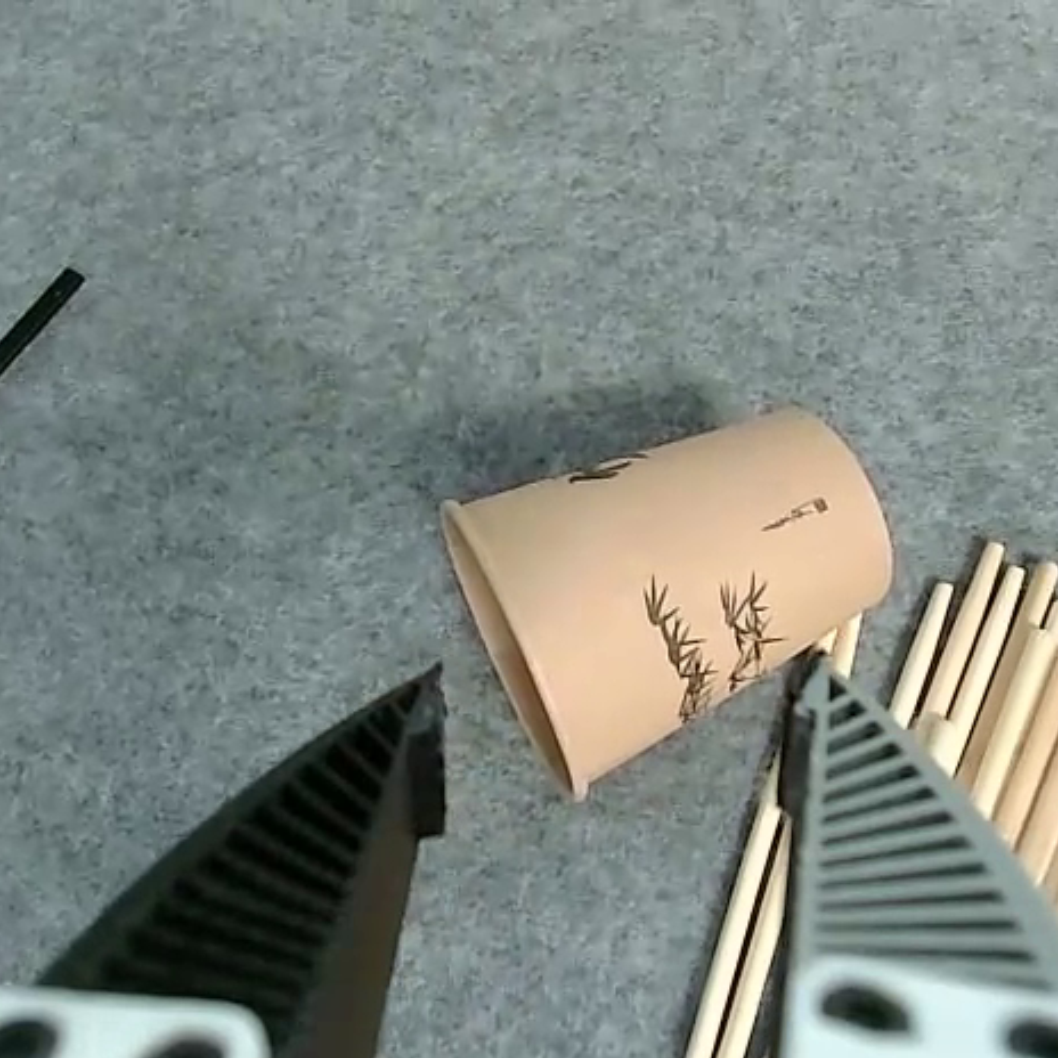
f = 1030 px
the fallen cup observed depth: 21.4 cm
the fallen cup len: 10.5 cm
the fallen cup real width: 5.8 cm
